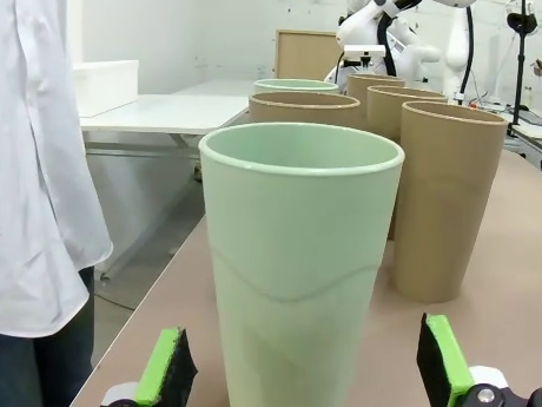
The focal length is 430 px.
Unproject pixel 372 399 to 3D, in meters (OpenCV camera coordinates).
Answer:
(0.064, 0.121, 0.242)

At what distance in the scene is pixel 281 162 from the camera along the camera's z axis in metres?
0.212

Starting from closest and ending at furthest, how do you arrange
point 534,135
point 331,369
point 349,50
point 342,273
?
1. point 342,273
2. point 331,369
3. point 349,50
4. point 534,135

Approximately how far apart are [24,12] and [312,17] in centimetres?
328.8

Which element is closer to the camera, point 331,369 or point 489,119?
point 331,369

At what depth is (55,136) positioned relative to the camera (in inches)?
19.16

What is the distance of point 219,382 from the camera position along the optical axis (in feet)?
0.831

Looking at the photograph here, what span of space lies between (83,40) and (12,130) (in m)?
1.515

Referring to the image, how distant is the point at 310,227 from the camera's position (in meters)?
0.147

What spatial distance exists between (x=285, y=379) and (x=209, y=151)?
0.346 ft

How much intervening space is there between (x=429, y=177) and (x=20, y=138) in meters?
0.419

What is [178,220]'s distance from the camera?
8.884 feet

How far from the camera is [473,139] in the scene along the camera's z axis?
276 millimetres

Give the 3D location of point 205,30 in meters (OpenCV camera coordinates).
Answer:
(-0.551, -1.475, 3.408)

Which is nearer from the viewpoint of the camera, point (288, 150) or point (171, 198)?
point (288, 150)

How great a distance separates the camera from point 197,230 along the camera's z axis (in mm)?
463

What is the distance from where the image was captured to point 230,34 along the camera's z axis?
3.416 m

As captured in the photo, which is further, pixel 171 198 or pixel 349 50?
pixel 171 198

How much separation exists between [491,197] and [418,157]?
1.224 feet

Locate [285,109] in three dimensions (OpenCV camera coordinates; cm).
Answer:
(1.0, -6.4, 28.5)

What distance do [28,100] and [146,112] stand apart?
0.812 metres

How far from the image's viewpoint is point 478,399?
0.270 feet

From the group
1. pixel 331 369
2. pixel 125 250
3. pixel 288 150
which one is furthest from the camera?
pixel 125 250
